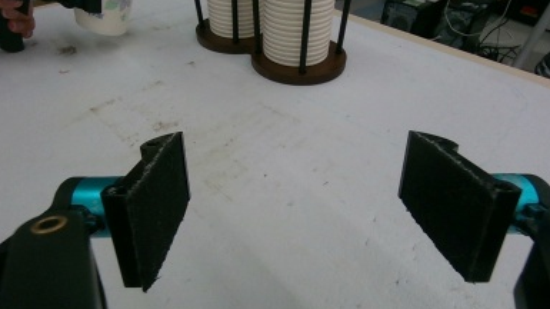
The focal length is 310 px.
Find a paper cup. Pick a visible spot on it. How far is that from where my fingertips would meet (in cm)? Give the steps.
Where the fingertips would meet: pixel (294, 186), depth ≈ 11.2 cm
Paper cup: pixel (106, 23), depth ≈ 34.9 cm
Ahead = object depth − fingertip depth = 34.9 − 11.2 = 23.7 cm
Right of the fingertips ≈ -19.3 cm
Down from the fingertips ≈ -17.0 cm
Total distance = √(ahead² + right² + down²) = √(23.7² + (-19.3)² + (-17.0)²) = 35.0 cm
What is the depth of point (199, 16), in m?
0.387
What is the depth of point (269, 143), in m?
0.256
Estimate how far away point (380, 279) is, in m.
0.175
